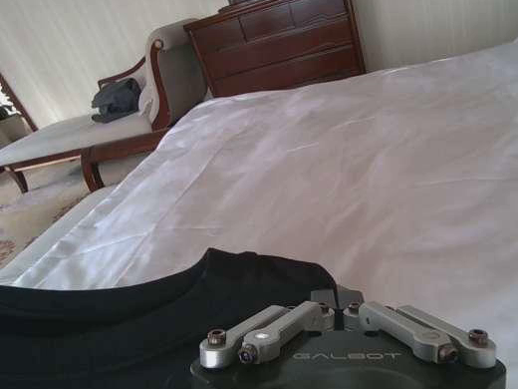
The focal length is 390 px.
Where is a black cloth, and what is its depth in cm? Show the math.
Position in the image: (116, 100)
Edges: (94, 107), (139, 92)
Size in pixels = √((139 − 94)² + (107 − 92)²) = 47 px
Actual size ≈ 38.6 cm
Depth = focal length × actual size ÷ size in pixels = 390 × 38.6 ÷ 47 = 320.3 cm
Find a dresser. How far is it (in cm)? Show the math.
Position in the image: (293, 39)
Edges: (197, 55), (355, 23)
Size in pixels = √((355 − 197)² + (55 − 23)²) = 161 px
Actual size ≈ 113.6 cm
Depth = focal length × actual size ÷ size in pixels = 390 × 113.6 ÷ 161 = 275.2 cm
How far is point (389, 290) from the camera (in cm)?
43.6
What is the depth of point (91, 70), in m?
3.48
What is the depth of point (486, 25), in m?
2.88
